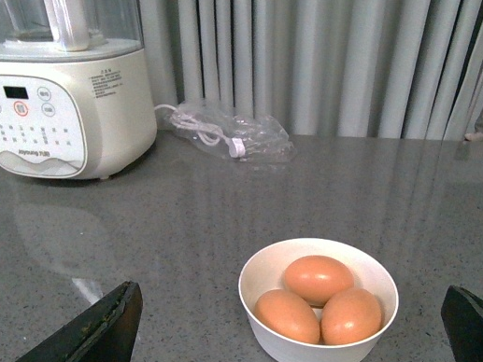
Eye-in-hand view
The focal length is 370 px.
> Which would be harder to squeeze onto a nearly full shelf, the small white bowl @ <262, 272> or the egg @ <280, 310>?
the small white bowl
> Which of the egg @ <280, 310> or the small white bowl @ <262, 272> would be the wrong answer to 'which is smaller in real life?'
the small white bowl
